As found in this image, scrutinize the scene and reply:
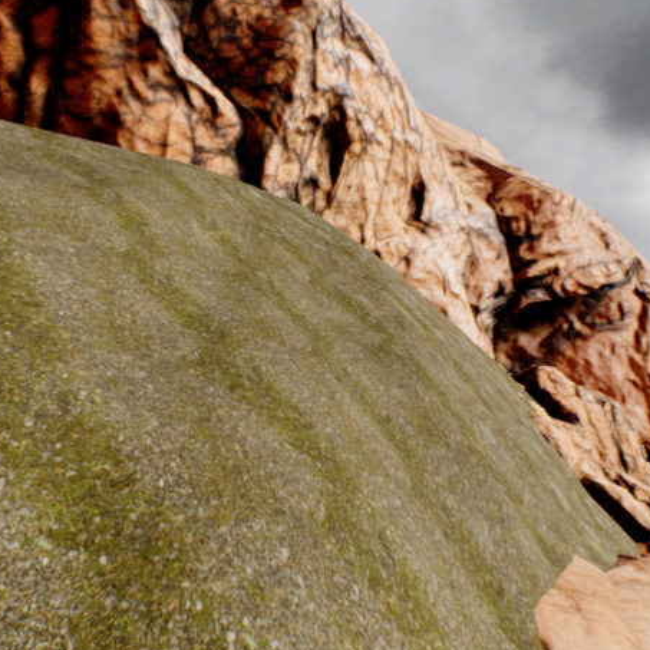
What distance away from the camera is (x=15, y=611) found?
3194 millimetres

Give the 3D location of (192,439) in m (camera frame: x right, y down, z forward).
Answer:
(-1.57, 1.35, 5.39)

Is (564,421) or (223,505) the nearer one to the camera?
(223,505)

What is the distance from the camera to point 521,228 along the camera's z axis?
3539 centimetres

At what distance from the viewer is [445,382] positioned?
13.1 meters

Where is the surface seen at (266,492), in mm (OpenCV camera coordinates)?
(-672, 1879, 5185)

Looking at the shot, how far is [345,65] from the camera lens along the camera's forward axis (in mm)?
22163

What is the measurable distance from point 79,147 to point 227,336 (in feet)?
31.2

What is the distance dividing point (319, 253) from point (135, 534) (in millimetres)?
13093

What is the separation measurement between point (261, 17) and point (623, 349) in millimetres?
35493

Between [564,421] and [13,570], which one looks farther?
[564,421]

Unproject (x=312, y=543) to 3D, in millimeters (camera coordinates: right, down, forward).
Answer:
(-150, 2328, 4985)

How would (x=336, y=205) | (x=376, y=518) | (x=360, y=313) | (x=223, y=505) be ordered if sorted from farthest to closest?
1. (x=336, y=205)
2. (x=360, y=313)
3. (x=376, y=518)
4. (x=223, y=505)

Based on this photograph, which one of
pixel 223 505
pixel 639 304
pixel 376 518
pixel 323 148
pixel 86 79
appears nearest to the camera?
pixel 223 505

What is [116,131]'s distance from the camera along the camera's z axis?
18.1 m

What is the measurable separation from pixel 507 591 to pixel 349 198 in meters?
20.0

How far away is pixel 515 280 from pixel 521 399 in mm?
15834

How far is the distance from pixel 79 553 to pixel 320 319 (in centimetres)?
856

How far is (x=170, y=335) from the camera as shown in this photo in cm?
743

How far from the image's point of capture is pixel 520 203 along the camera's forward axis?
3562 cm

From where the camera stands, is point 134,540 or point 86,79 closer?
point 134,540

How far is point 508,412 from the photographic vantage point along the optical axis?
51.2ft

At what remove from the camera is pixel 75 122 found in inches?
704
